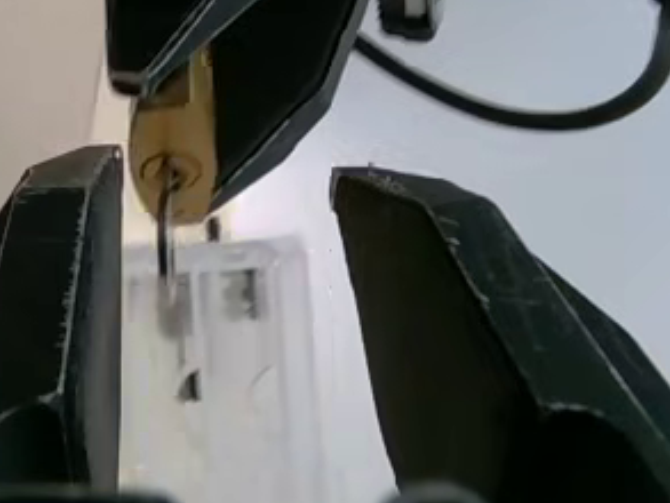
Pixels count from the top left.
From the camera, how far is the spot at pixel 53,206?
Close to 7.8 cm.
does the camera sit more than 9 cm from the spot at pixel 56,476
No.
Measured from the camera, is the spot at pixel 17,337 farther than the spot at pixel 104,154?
No.
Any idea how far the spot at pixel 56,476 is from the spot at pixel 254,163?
I get 7.4 cm.
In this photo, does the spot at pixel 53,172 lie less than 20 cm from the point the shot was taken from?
Yes.
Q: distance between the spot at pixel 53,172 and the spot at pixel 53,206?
Looks like 1.6 cm.
